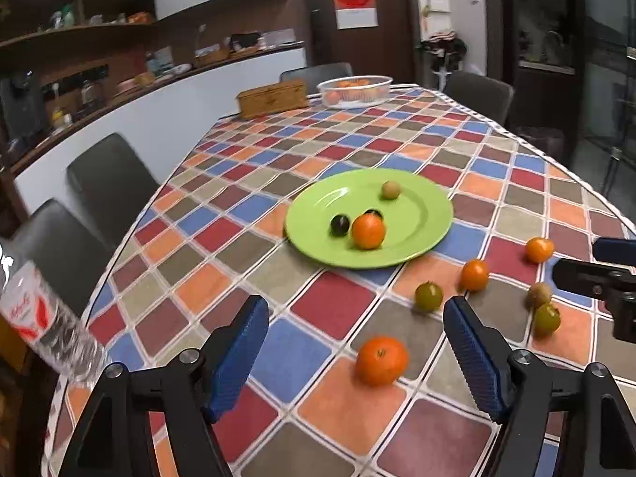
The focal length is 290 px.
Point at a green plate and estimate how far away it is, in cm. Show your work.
Pixel: (420, 217)
Edge pixels: (285, 225), (453, 212)
Span in the image = sqrt((453 - 285)^2 + (225 - 212)^2) = 169 px
Real span: about 21.5 cm
Distance = focal length * real span / span in the image = 290 * 21.5 / 169 = 36.9 cm
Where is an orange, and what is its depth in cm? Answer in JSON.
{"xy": [383, 357], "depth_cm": 19.9}
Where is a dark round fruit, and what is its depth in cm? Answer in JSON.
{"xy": [339, 224], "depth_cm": 35.1}
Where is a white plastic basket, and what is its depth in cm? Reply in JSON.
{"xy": [368, 95], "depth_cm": 86.4}
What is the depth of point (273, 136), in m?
0.739
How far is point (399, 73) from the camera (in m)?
2.323
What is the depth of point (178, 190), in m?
0.549
